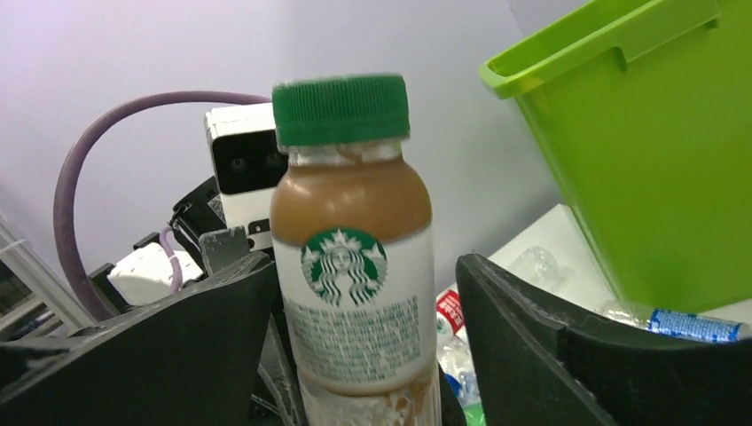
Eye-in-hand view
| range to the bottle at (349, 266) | 0.101 m. |
